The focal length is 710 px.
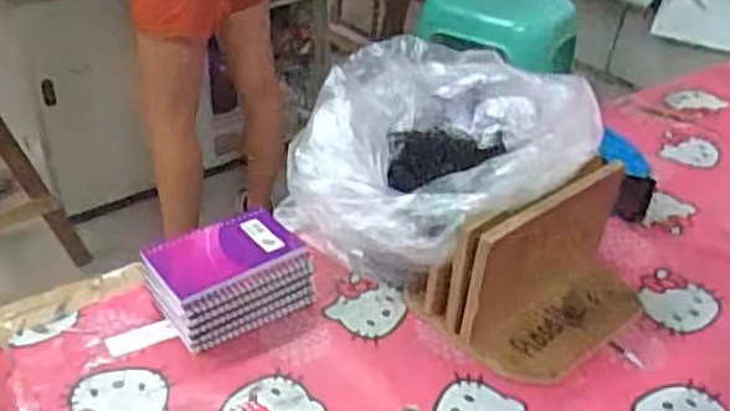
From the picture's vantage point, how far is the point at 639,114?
1.005 m

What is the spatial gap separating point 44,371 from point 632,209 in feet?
2.018

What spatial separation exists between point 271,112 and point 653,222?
4.372 ft

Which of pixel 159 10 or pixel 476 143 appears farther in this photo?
pixel 159 10

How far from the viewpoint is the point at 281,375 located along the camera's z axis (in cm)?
59.8

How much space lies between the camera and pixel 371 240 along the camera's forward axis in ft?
2.050

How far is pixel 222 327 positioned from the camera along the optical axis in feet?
2.027

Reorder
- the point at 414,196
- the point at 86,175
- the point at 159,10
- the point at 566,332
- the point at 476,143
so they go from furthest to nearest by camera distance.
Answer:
the point at 86,175 → the point at 159,10 → the point at 476,143 → the point at 566,332 → the point at 414,196

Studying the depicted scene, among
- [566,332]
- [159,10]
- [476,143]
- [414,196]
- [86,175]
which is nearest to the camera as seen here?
[414,196]

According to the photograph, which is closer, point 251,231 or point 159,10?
point 251,231

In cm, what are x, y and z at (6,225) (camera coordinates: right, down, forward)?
(-81.5, 4.4, 155.2)

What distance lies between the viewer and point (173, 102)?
1.824 metres

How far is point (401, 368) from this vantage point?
613mm

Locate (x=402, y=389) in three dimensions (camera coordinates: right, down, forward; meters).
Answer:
(0.031, 0.154, 0.593)

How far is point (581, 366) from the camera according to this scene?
0.627 metres

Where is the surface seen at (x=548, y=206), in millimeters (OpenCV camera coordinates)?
(151, 2, 610)

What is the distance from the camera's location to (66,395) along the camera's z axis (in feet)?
1.829

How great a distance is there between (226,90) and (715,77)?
121.2 cm

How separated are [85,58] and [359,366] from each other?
4.595ft

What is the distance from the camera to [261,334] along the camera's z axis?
0.635 m

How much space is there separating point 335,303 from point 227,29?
50.14 inches

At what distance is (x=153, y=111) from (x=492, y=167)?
4.650 feet
